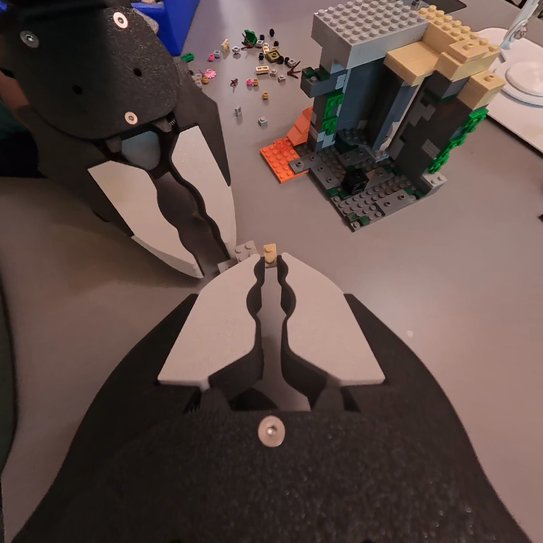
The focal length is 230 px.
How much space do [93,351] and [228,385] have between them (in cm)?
16.1

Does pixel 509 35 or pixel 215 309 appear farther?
pixel 509 35

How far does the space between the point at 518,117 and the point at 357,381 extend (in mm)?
376

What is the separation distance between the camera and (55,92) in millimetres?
107

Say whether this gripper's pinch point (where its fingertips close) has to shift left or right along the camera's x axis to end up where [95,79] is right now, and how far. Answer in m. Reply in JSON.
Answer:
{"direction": "left", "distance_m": 0.087}

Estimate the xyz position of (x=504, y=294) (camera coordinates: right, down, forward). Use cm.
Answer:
(18.8, 1.9, 18.4)

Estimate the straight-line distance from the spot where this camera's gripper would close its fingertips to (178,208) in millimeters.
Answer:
128

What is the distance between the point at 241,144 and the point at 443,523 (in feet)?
0.93

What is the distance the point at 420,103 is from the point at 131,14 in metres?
0.20

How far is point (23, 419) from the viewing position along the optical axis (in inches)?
6.11

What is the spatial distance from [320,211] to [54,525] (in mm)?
221

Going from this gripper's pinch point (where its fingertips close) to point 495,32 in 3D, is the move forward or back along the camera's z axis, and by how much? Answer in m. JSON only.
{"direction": "forward", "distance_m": 0.175}

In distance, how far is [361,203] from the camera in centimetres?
21.3

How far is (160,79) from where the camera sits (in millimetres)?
125

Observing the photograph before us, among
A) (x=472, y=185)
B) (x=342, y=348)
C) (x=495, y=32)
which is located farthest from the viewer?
(x=495, y=32)

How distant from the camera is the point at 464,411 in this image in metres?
0.15

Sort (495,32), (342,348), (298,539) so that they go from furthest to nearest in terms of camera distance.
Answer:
(495,32) > (342,348) > (298,539)

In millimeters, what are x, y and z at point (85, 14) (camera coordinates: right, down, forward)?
(-86, -119, 106)

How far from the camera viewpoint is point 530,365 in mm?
165

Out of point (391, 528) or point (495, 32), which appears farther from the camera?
point (495, 32)

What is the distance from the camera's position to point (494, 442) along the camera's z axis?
0.485 feet

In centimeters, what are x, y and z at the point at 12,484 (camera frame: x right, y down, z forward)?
(-16.1, 13.3, 14.2)

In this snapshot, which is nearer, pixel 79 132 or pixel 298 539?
pixel 298 539

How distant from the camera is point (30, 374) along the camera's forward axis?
166mm

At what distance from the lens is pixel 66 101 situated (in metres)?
0.11

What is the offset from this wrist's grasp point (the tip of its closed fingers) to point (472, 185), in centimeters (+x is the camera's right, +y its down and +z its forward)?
(19.9, -7.6, 8.1)

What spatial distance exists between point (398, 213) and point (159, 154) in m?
0.21
